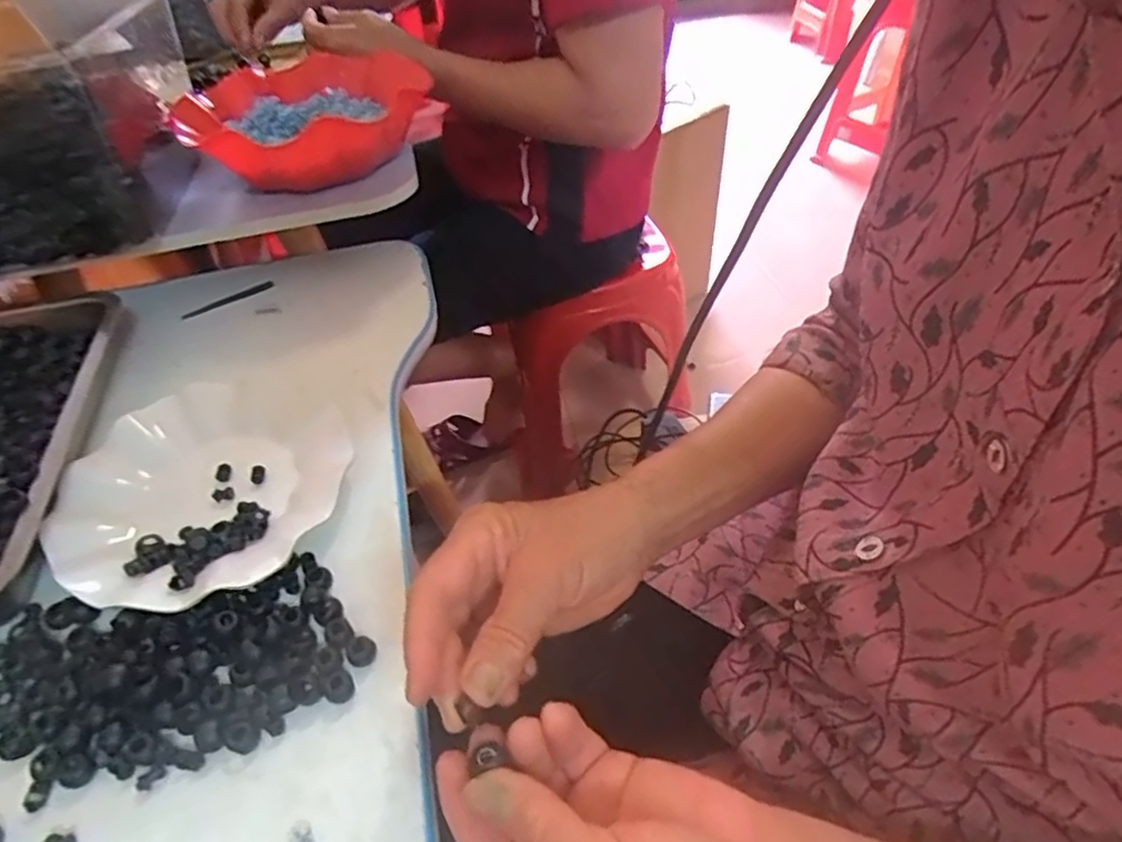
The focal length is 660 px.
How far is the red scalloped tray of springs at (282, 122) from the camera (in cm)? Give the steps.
Edge pixels: (174, 136), (432, 80)
Actual size ≈ 23.7 cm
Apparent size = sqrt((432 - 174)^2 + (136 - 80)^2) = 264 px
Depth = focal length * actual size / apparent size = 660 * 23.7 / 264 = 59.2 cm
